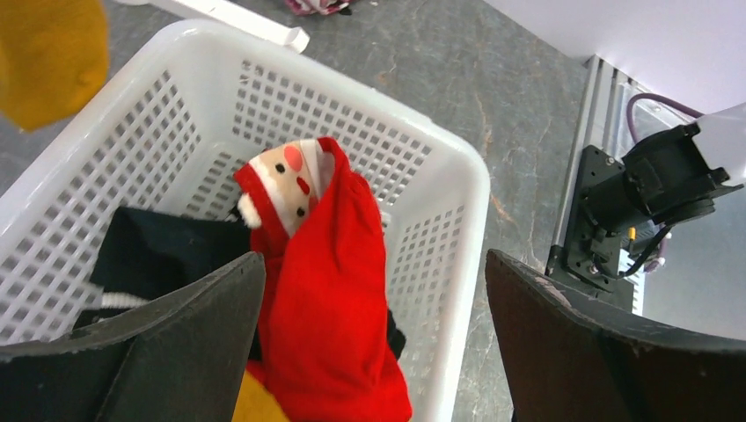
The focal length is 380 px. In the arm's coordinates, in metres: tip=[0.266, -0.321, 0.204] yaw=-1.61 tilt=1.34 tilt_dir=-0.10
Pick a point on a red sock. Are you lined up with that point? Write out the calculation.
Red sock: pixel (331, 308)
Where the gripper would land if lowered vertically: (331, 307)
Offset right in the picture: about 0.000 m
Offset up in the picture: about 0.000 m
Picture right, in the arm's axes = (cos(yaw), sin(yaw)) = (cos(-1.61), sin(-1.61)) = (-0.039, -0.999)
Picture up, in the arm's axes = (-sin(yaw), cos(yaw)) = (0.999, -0.039)
Move = offset right * picture right + offset up * picture up = 0.000 * (-0.039, -0.999) + 0.000 * (0.999, -0.039) = (0.000, 0.000) m
New position = tip + move = (0.266, -0.321) + (0.000, 0.000) = (0.266, -0.321) m
Length of the move = sqrt(0.000^2 + 0.000^2) = 0.000 m
Lined up (within 0.02 m)? 0.000 < 0.02, so yes
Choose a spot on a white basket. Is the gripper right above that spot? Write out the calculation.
White basket: pixel (290, 75)
Where the gripper would land if lowered vertically: (331, 307)
Offset right in the picture: about -0.042 m
Offset up in the picture: about 0.170 m
Picture right, in the arm's axes = (cos(yaw), sin(yaw)) = (cos(-1.61), sin(-1.61)) = (-0.039, -0.999)
Picture up, in the arm's axes = (-sin(yaw), cos(yaw)) = (0.999, -0.039)
Move = offset right * picture right + offset up * picture up = -0.042 * (-0.039, -0.999) + 0.170 * (0.999, -0.039) = (0.171, 0.035) m
New position = tip + move = (0.266, -0.321) + (0.171, 0.035) = (0.437, -0.286) m
Length of the move = sqrt(0.171^2 + 0.035^2) = 0.175 m
Lined up (within 0.02 m)? 0.175 >= 0.02, so no
